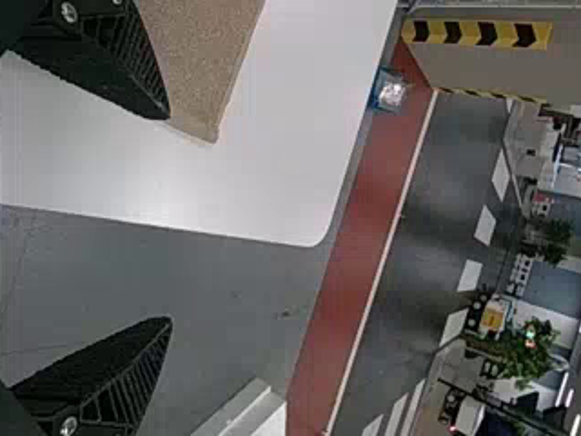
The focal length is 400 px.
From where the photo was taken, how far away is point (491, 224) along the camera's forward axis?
712.3 centimetres

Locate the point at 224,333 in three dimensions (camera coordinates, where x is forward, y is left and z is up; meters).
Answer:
(1.751, 0.284, -0.503)

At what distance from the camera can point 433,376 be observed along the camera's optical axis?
19.843 ft

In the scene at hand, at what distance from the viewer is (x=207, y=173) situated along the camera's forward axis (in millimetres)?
366

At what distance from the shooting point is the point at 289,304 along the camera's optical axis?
6.986ft

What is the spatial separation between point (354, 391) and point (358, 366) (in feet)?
0.856

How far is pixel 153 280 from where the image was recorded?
1381mm

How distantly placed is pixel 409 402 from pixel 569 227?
9.306m

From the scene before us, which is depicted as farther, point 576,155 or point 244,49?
point 576,155

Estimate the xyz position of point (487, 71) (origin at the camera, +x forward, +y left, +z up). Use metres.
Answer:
(2.401, -1.260, 0.937)

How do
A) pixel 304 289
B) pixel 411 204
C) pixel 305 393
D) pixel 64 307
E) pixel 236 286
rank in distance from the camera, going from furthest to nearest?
pixel 411 204 → pixel 305 393 → pixel 304 289 → pixel 236 286 → pixel 64 307

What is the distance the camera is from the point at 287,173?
459 millimetres

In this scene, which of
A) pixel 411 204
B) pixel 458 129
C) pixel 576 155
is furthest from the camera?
pixel 576 155

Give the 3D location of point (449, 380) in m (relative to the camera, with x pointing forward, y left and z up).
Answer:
(7.191, -3.007, -3.081)

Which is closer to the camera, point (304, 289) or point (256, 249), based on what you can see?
point (256, 249)

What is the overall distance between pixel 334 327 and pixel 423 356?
3.324 m

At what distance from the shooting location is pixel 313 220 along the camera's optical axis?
531 mm

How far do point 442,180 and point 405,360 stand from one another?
2199 mm

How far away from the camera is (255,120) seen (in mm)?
394

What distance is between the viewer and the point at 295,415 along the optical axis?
2515 mm

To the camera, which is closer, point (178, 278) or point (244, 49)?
point (244, 49)

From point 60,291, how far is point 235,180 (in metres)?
0.977

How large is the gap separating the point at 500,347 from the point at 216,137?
901.0cm
